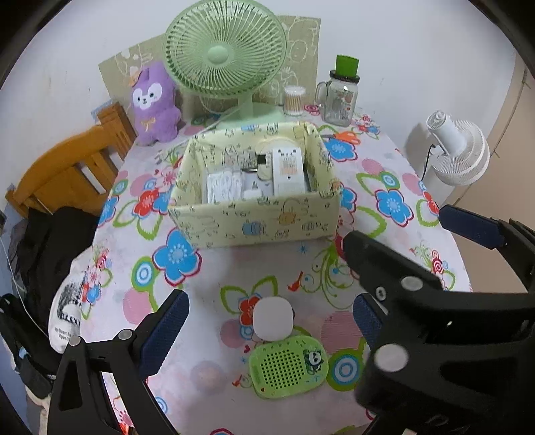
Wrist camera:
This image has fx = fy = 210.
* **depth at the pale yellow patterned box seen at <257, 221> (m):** 0.231
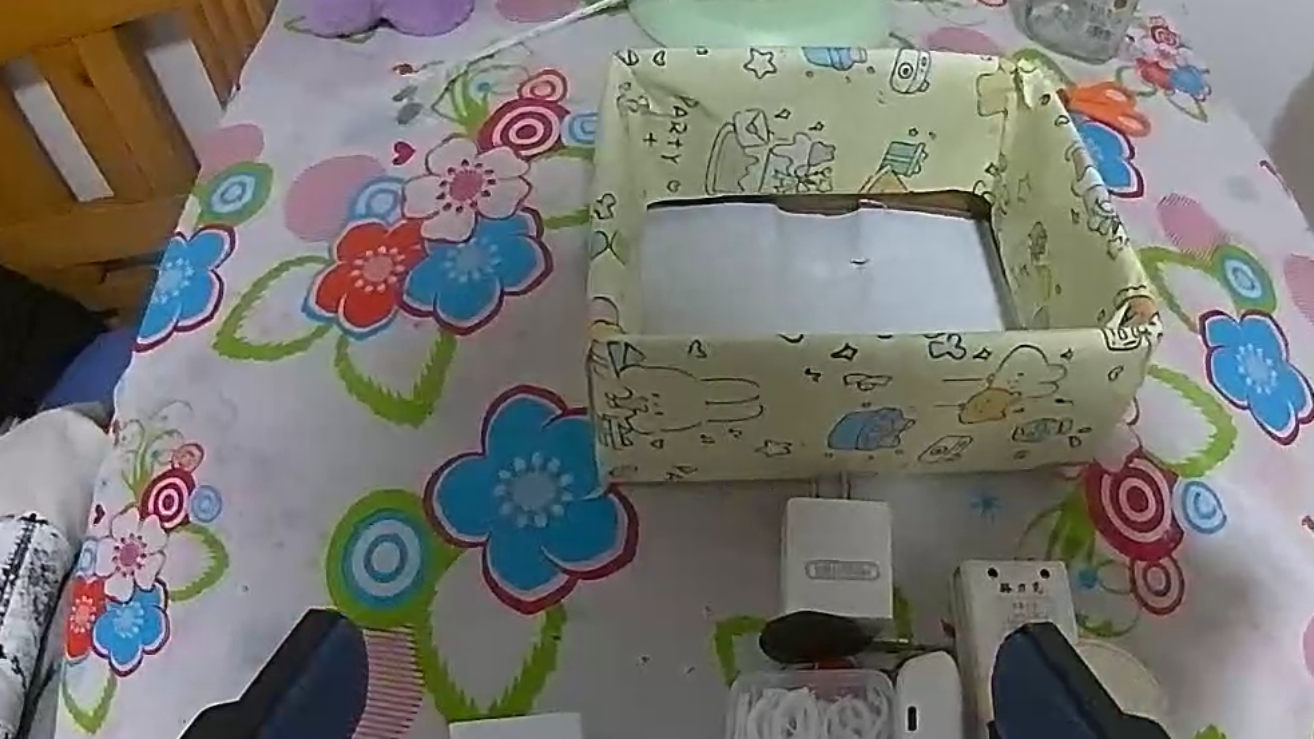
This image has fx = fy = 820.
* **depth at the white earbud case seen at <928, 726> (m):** 0.239
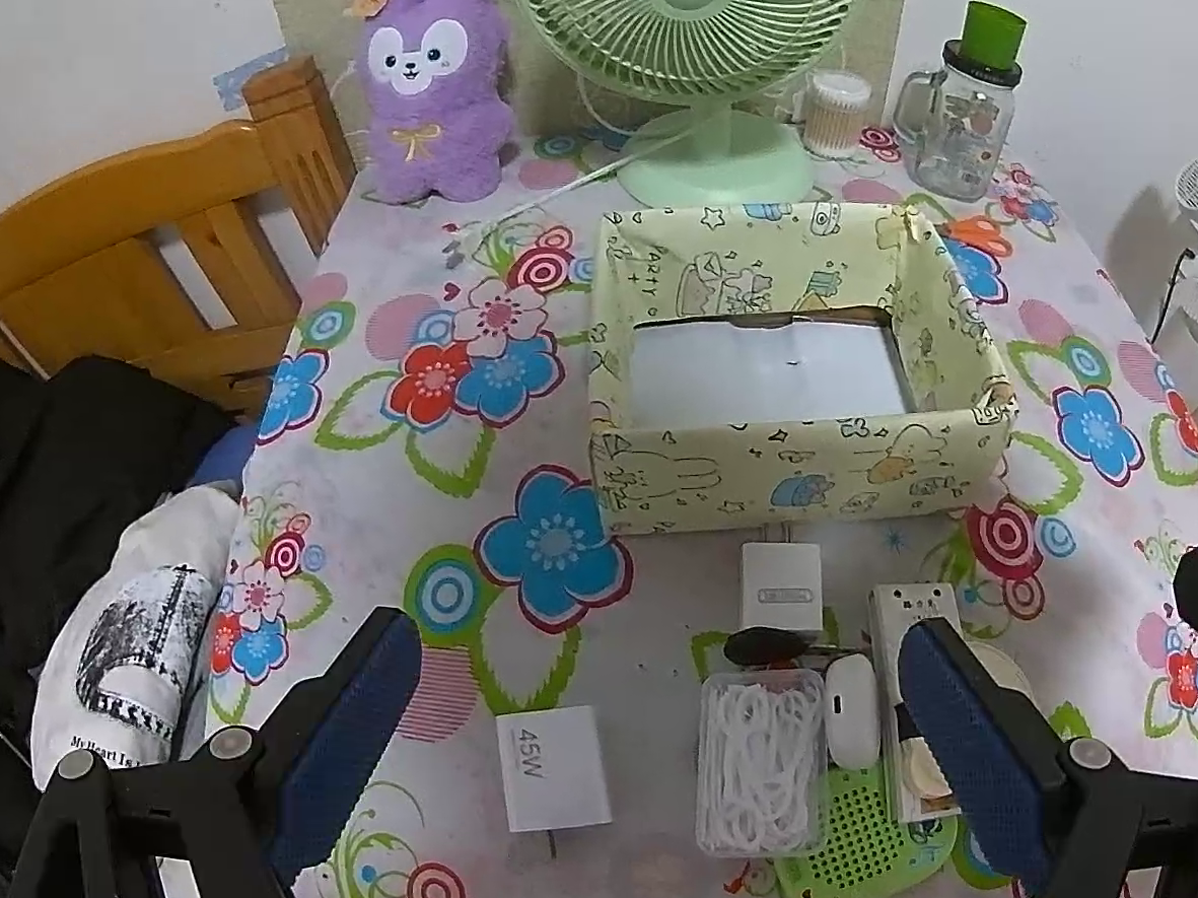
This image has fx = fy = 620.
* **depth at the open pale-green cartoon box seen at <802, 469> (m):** 0.272
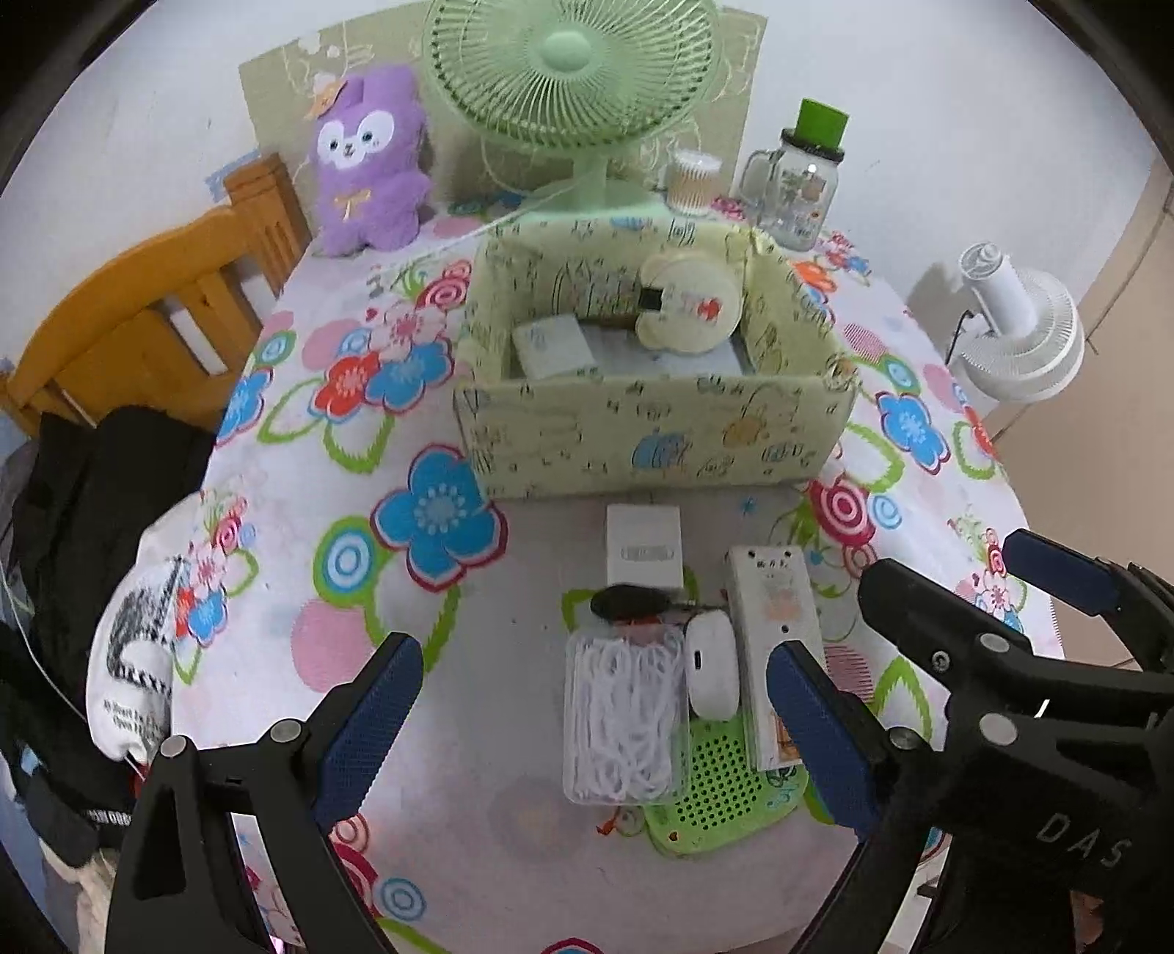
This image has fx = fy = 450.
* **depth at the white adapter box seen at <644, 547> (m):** 0.229
